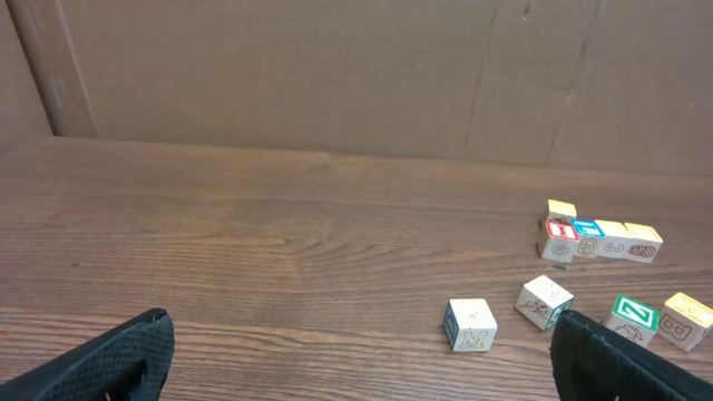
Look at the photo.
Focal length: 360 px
### Identify the one nearer the gripper fingertips: the teal-sided cube at (632, 319) or the whitish block at (469, 321). Format: JSON
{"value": "whitish block"}

